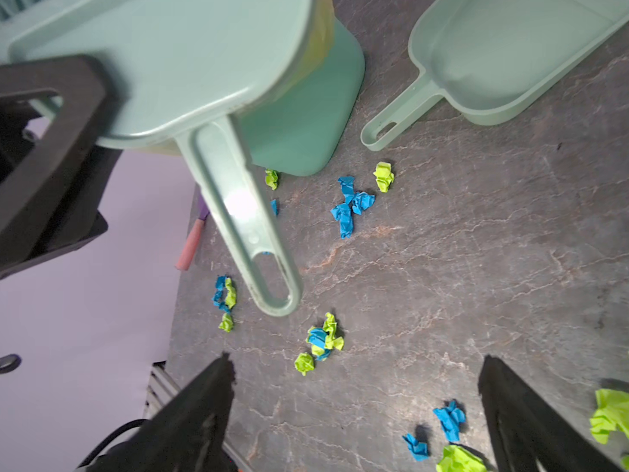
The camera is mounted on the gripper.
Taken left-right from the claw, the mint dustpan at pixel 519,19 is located 0.141 metres right.
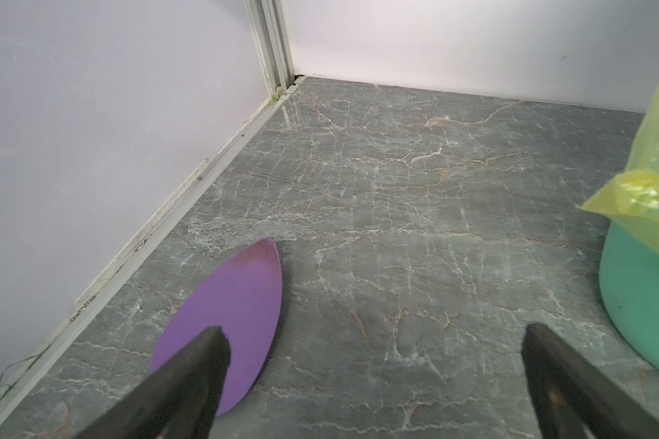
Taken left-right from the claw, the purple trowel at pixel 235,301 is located 0.087 metres left.
